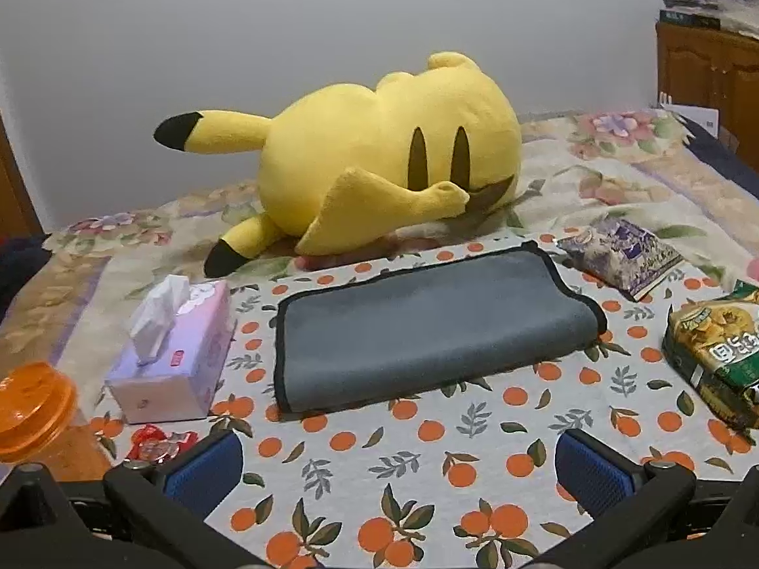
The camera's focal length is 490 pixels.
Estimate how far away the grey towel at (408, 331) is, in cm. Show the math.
Physical size ≈ 29.4 cm
Endpoints: (276, 361), (575, 294)
Apparent size = √((575 - 276)² + (361 - 294)²) = 306 px
Depth = focal length · physical size / apparent size = 490 · 29.4 / 306 = 47.1 cm
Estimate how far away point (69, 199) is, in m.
1.52
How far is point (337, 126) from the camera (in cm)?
59.8
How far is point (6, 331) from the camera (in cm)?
54.4
